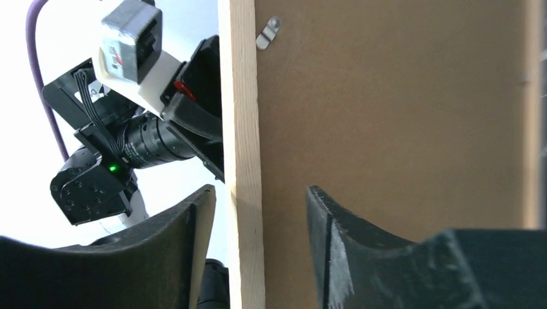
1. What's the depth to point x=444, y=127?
20.6 cm.
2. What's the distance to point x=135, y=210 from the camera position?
32.0 cm.
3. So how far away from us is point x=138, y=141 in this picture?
27.1 cm.
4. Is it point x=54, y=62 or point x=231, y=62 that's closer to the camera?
Point x=231, y=62.
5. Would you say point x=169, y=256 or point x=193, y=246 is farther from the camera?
Point x=193, y=246.
